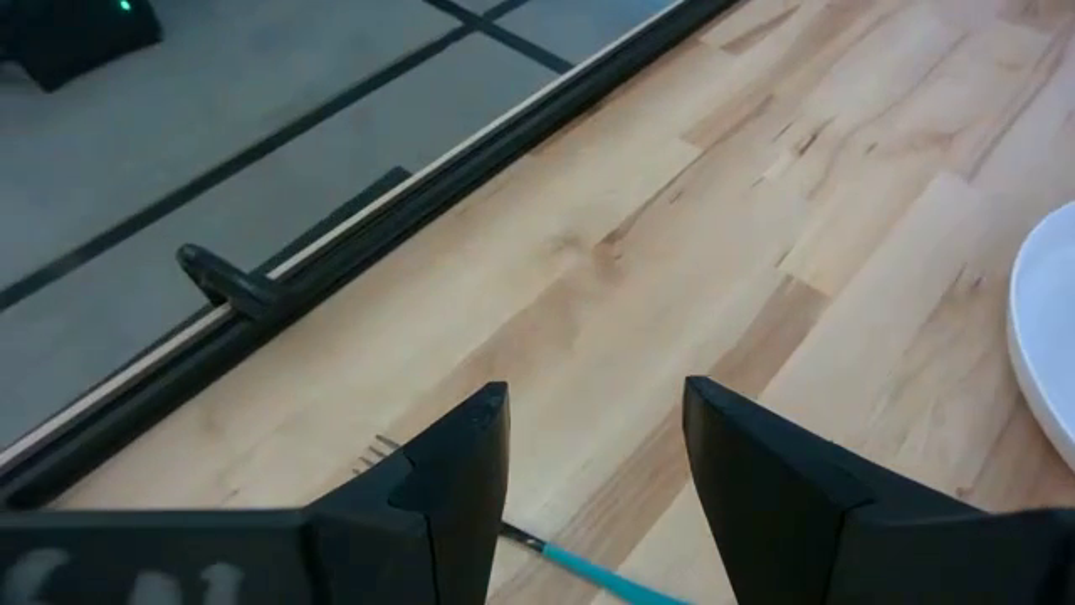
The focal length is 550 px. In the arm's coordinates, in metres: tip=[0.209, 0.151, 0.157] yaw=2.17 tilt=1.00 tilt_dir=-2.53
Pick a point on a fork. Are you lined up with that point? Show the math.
Fork: pixel (610, 580)
Where the gripper would land, going straight down: (576, 575)
Error right in the image: about 0.016 m
Error up in the image: about -0.002 m
Image right, in the arm's axes = (cos(yaw), sin(yaw)) = (cos(2.17), sin(2.17)) = (-0.564, 0.826)
Image up, in the arm's axes = (-sin(yaw), cos(yaw)) = (-0.826, -0.564)
Move = error right * image right + error up * image up = 0.016 * (-0.564, 0.826) + (-0.002) * (-0.826, -0.564) = (-0.007, 0.014) m
Target = tip + move = (0.209, 0.151) + (-0.007, 0.014) = (0.202, 0.165) m
Length of the move = sqrt((-0.007)^2 + 0.014^2) = 0.016 m
Lined up (within 0.02 m)? 0.016 < 0.02, so yes
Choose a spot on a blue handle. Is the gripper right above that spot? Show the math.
Blue handle: pixel (580, 565)
Where the gripper would land, going straight down: (576, 575)
Error right in the image: about 0.003 m
Error up in the image: about 0.004 m
Image right, in the arm's axes = (cos(yaw), sin(yaw)) = (cos(2.17), sin(2.17)) = (-0.564, 0.826)
Image up, in the arm's axes = (-sin(yaw), cos(yaw)) = (-0.826, -0.564)
Move = error right * image right + error up * image up = 0.003 * (-0.564, 0.826) + 0.004 * (-0.826, -0.564) = (-0.005, 0.000) m
Target = tip + move = (0.209, 0.151) + (-0.005, 0.000) = (0.204, 0.151) m
Length of the move = sqrt((-0.005)^2 + 0.000^2) = 0.005 m
Lined up (within 0.02 m)? 0.005 < 0.02, so yes
